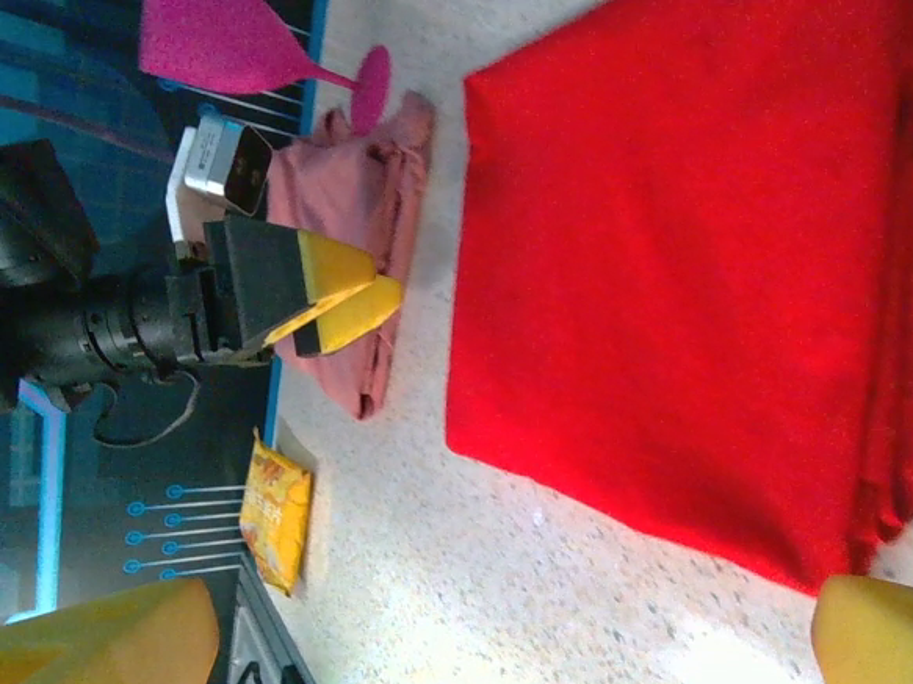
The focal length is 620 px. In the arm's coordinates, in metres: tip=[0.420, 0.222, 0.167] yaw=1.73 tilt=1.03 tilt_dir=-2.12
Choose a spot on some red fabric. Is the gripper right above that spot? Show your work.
Red fabric: pixel (728, 251)
Going straight down, the gripper lands at: (900, 532)
Error right in the image ≈ -0.039 m
Error up in the image ≈ 0.096 m
Image right, in the arm's axes = (cos(yaw), sin(yaw)) = (cos(1.73), sin(1.73)) = (-0.159, 0.987)
Image up, in the arm's axes = (-sin(yaw), cos(yaw)) = (-0.987, -0.159)
Move = error right × image right + error up × image up = -0.039 × (-0.159, 0.987) + 0.096 × (-0.987, -0.159) = (-0.089, -0.054) m
Goal = tip + move = (0.420, 0.222) + (-0.089, -0.054) = (0.331, 0.168) m
Length of the move = √((-0.089)² + (-0.054)²) = 0.104 m
Lined up (within 0.02 m)? 0.104 ≥ 0.02, so no
